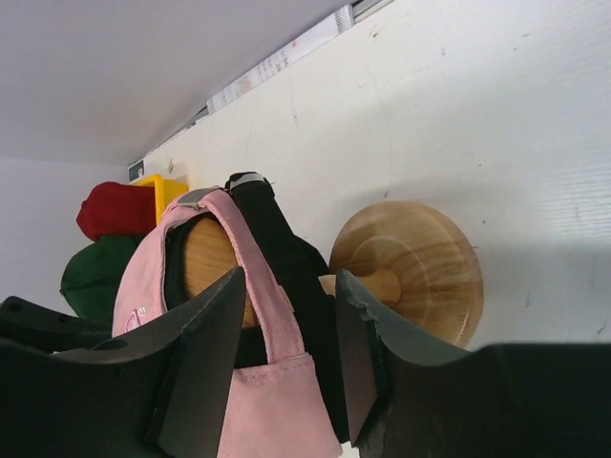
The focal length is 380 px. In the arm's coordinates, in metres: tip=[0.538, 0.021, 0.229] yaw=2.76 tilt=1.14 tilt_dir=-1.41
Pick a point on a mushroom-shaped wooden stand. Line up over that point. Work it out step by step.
Mushroom-shaped wooden stand: pixel (412, 265)
Going straight down, the gripper lands at: (500, 258)
Offset right in the image ≈ -0.064 m
Offset up in the image ≈ -0.009 m
Image right, in the arm's axes = (cos(yaw), sin(yaw)) = (cos(2.76), sin(2.76)) = (-0.928, 0.372)
Image up, in the arm's axes = (-sin(yaw), cos(yaw)) = (-0.372, -0.928)
Move = offset right · image right + offset up · image up = -0.064 · (-0.928, 0.372) + (-0.009) · (-0.372, -0.928) = (0.063, -0.015) m
Target = tip + move = (0.538, 0.021) + (0.063, -0.015) = (0.601, 0.006) m
Length of the move = √(0.063² + (-0.015)²) = 0.065 m
Lined up to begin with (within 0.02 m)? 0.065 ≥ 0.02, so no
